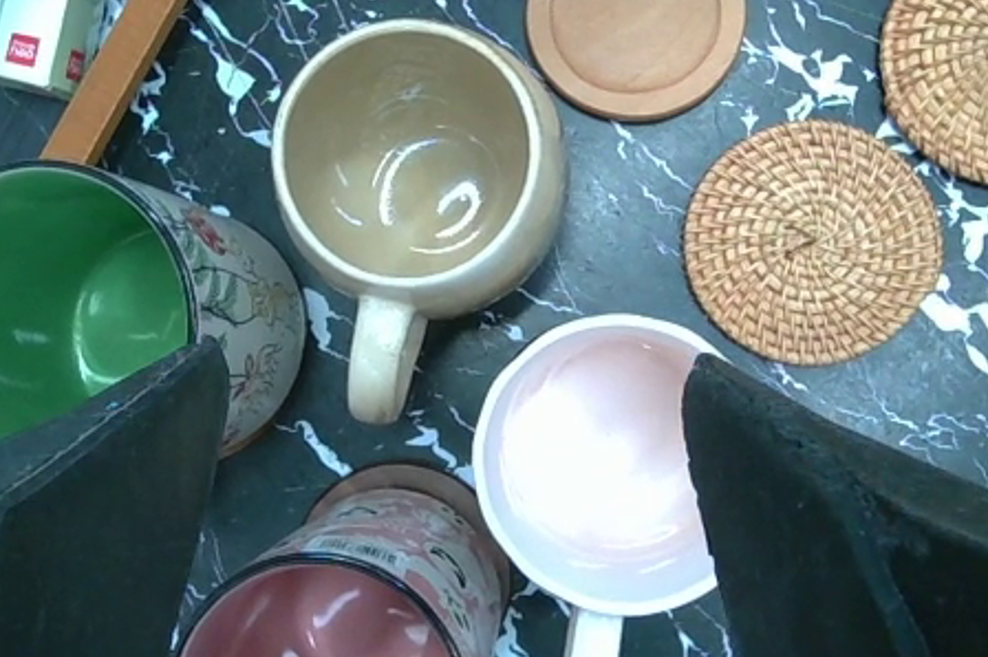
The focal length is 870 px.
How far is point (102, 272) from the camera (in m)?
0.352
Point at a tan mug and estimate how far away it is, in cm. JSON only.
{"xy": [420, 139], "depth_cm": 34.9}
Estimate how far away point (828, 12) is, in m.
0.354
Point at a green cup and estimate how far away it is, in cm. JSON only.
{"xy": [47, 278], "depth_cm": 32.6}
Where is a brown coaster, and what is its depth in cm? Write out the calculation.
Pixel: (812, 243)
Edges: (712, 167), (907, 319)
Span in pixels = sqrt((907 - 712)^2 + (319 - 167)^2) = 247 px
True span: about 9.5 cm
Depth = focal length * true span / span in pixels = 870 * 9.5 / 247 = 33.5 cm
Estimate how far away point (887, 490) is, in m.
0.085
